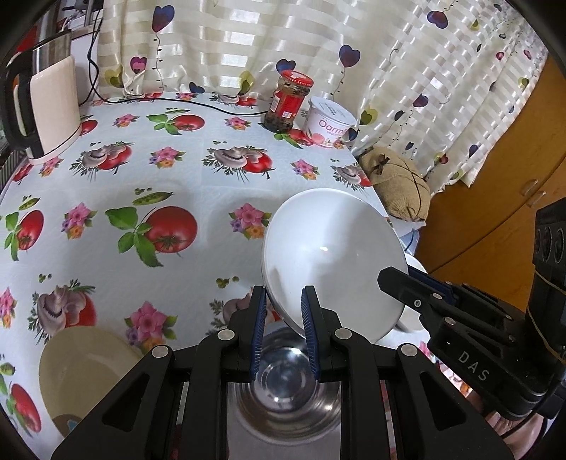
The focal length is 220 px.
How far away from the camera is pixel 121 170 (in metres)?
0.251

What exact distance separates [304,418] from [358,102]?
620 mm

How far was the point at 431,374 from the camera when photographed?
4.8cm

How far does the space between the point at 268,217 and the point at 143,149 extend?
0.793 feet

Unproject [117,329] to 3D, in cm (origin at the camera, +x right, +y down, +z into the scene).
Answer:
(-16.6, 9.2, 16.0)

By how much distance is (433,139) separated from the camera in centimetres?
65.2

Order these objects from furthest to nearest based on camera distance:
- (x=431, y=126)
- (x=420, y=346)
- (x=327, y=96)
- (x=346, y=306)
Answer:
(x=431, y=126) > (x=327, y=96) > (x=420, y=346) > (x=346, y=306)

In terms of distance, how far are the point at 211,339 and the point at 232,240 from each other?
194mm

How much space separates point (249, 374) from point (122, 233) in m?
0.238

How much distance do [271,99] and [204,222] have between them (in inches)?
16.40

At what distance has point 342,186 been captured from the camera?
15.76 inches

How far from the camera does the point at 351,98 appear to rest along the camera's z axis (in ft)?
1.496

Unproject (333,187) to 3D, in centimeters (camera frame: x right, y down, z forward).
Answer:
(9.5, -9.2, 38.7)

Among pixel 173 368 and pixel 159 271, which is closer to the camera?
pixel 173 368

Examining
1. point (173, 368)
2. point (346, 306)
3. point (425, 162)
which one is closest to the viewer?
point (173, 368)

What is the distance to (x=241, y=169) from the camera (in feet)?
1.084

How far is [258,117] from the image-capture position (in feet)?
1.456

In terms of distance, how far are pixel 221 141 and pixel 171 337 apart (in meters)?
0.322

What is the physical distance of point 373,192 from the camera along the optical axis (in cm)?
42.1

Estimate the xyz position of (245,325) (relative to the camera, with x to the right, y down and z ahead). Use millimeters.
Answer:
(-15, 36, 84)

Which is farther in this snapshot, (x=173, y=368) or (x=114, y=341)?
(x=114, y=341)

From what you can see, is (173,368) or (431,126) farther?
(431,126)

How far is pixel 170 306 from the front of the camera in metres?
0.195
